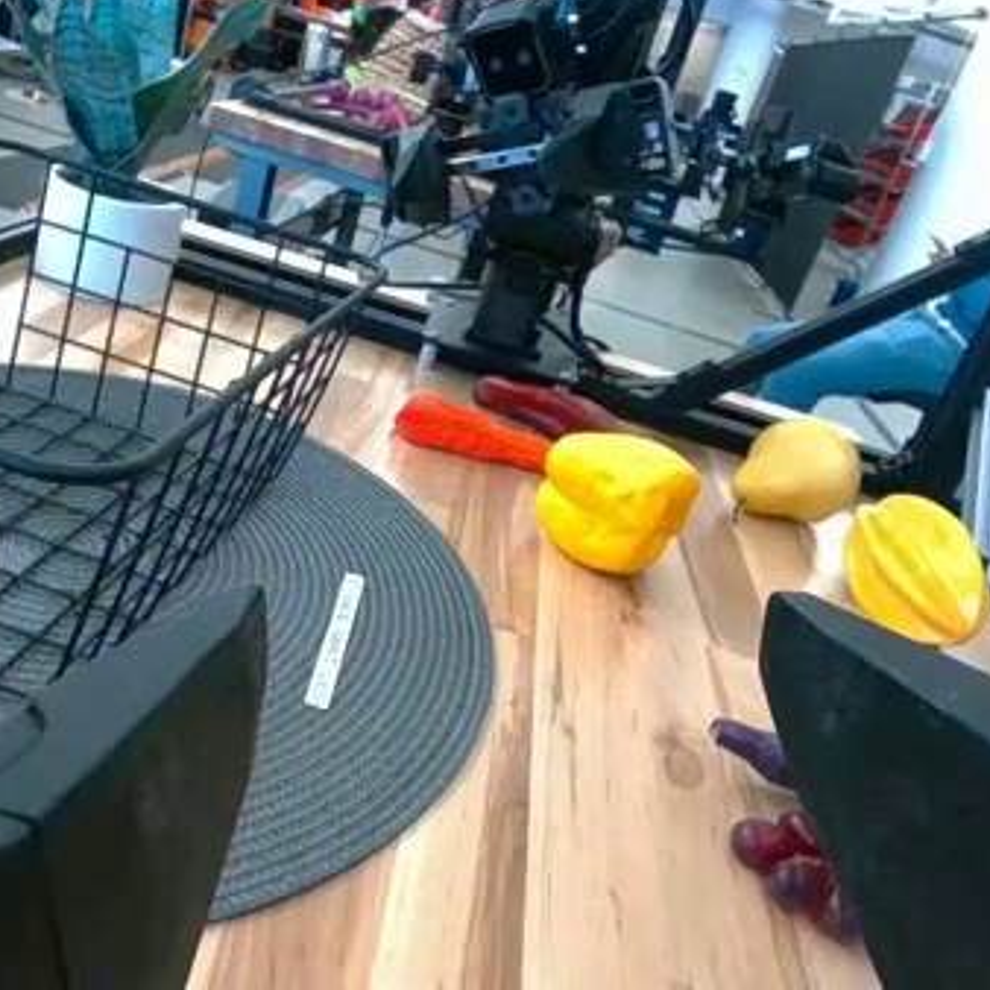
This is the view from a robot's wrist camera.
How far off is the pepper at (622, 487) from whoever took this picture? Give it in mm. 490 mm from the camera.
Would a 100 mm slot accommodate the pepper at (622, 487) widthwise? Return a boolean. true
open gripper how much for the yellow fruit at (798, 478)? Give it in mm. 79 mm wide.
